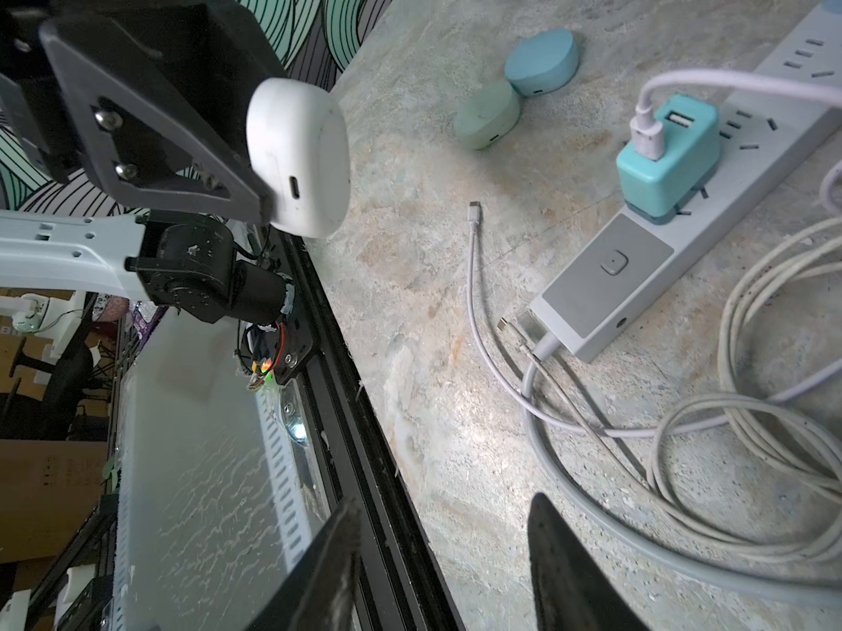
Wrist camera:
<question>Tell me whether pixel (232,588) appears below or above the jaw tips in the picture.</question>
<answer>below</answer>
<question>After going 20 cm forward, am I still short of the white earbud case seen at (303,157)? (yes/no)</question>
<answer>no</answer>
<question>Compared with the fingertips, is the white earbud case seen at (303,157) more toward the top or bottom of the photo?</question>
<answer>top</answer>
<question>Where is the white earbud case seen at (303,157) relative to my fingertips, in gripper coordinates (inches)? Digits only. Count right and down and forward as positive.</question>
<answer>[-2.0, -3.0, 3.2]</answer>
